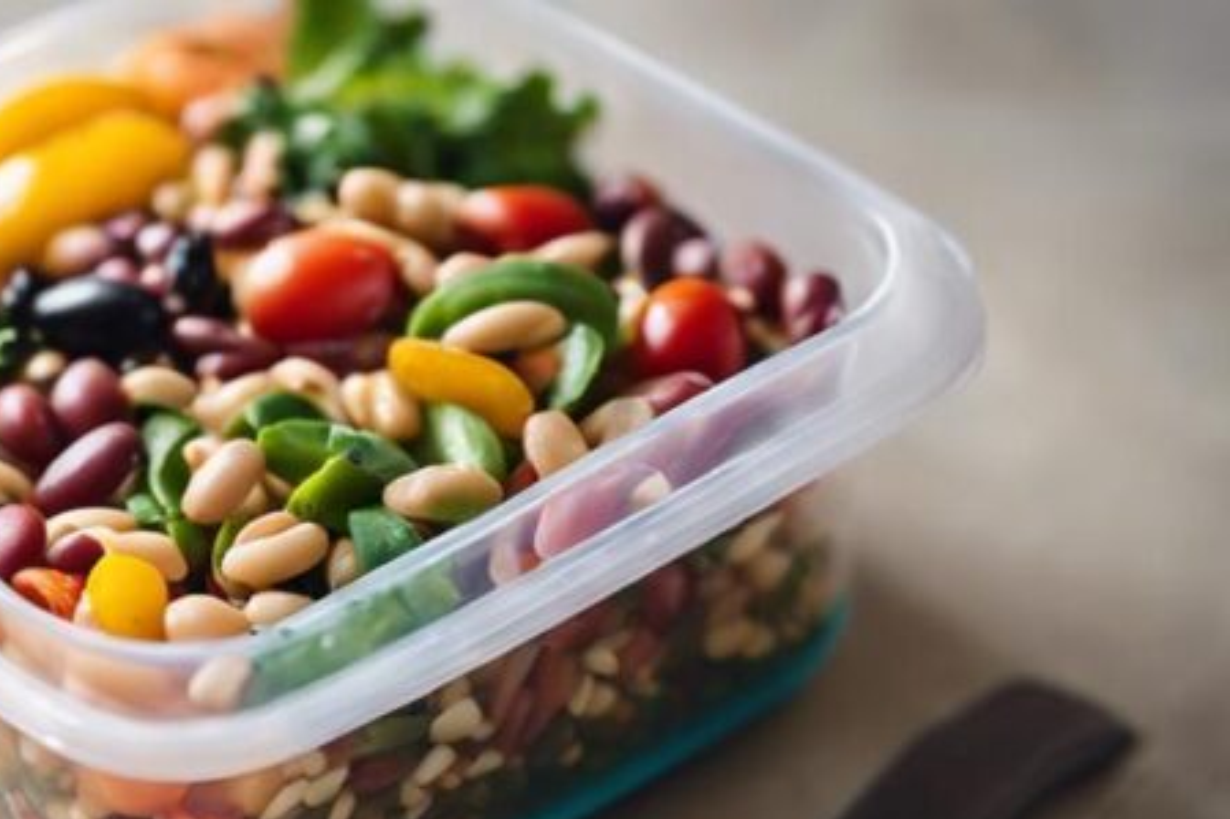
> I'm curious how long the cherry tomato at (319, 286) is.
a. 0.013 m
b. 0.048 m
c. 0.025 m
c.
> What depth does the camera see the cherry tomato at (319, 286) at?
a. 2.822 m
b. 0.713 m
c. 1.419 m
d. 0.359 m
b.
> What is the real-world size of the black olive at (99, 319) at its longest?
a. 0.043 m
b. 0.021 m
b.
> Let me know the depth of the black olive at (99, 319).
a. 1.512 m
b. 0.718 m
b.
